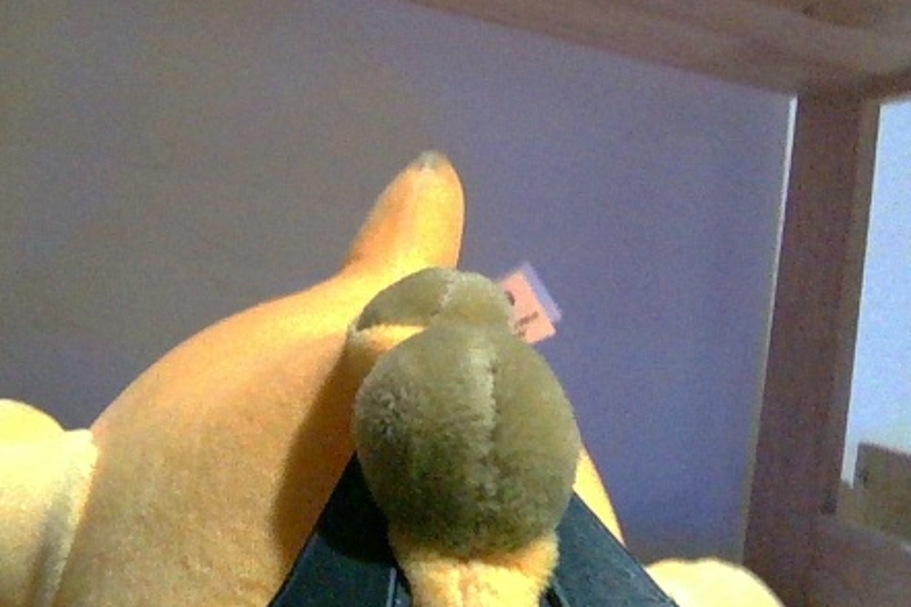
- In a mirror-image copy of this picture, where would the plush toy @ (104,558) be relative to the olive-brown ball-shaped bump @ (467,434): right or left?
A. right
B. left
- A
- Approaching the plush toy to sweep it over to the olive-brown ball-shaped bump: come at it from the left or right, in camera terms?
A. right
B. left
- B
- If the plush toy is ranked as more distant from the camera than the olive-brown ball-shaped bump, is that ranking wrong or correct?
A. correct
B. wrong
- A
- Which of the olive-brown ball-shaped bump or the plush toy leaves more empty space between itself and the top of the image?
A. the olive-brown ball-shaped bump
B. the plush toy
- B
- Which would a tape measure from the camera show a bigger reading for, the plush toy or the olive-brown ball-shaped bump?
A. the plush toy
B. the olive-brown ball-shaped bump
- A
